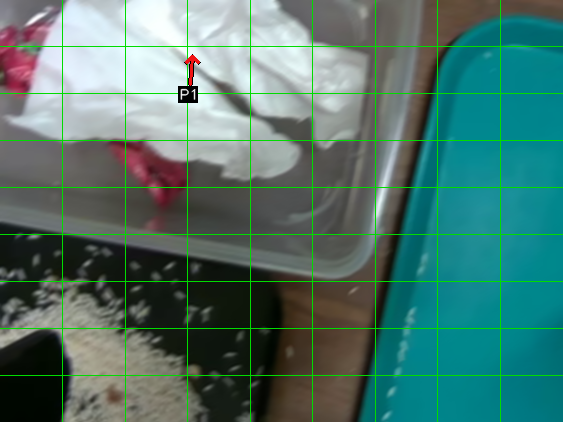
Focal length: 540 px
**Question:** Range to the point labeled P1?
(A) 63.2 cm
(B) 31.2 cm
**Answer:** B

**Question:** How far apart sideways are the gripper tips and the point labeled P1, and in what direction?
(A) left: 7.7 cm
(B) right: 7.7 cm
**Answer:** A

